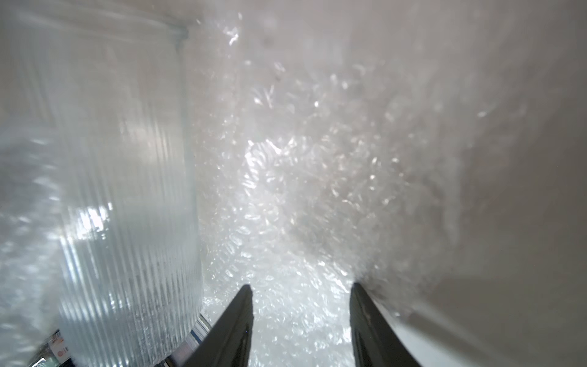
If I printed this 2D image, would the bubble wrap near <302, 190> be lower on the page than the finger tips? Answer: No.
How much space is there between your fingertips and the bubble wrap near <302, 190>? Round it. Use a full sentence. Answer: Measured at the fingertips, my distance to the bubble wrap near <302, 190> is 5 centimeters.
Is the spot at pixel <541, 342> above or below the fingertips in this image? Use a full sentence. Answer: The spot at pixel <541, 342> appears below the fingertips in the image.
